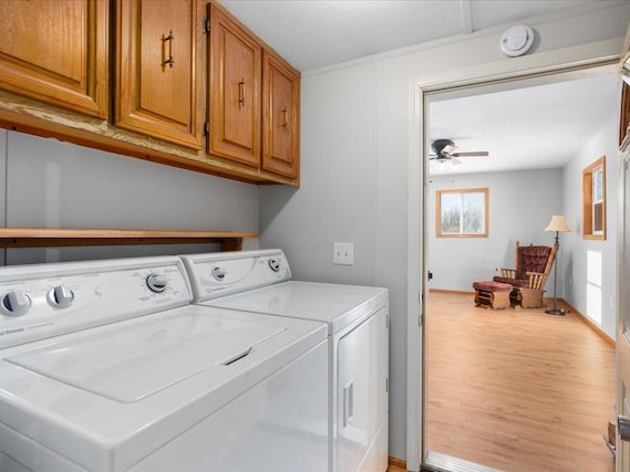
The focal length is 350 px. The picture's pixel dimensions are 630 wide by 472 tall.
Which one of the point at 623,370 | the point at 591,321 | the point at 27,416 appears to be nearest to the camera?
the point at 27,416

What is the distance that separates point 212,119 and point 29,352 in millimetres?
959

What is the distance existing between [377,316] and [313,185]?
0.85 m

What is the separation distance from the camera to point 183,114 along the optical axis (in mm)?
1272

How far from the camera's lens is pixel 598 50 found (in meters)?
1.42

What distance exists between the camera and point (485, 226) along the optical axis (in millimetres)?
6719

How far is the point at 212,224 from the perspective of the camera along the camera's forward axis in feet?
6.10

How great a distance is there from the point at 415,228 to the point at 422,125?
523mm

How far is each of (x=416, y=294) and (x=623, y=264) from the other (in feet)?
2.67

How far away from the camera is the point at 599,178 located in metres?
4.41

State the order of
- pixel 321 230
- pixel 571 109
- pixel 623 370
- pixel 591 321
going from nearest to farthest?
1. pixel 623 370
2. pixel 321 230
3. pixel 571 109
4. pixel 591 321

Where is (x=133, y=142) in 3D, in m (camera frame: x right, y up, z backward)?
(-0.58, 0.30, -1.14)

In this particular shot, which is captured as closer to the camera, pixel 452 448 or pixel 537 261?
pixel 452 448

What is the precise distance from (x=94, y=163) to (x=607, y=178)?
484 cm

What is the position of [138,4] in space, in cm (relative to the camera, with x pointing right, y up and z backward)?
(-55, 72, -110)

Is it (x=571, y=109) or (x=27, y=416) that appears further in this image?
(x=571, y=109)

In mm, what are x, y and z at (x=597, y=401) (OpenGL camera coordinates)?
(2016, -1185, -2483)

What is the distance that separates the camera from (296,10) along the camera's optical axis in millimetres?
1477

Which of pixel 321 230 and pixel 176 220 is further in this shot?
pixel 321 230

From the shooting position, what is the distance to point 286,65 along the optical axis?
1902 millimetres

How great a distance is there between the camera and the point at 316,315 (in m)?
1.17

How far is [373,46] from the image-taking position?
1.76 m

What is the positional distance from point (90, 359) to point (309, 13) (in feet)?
4.90
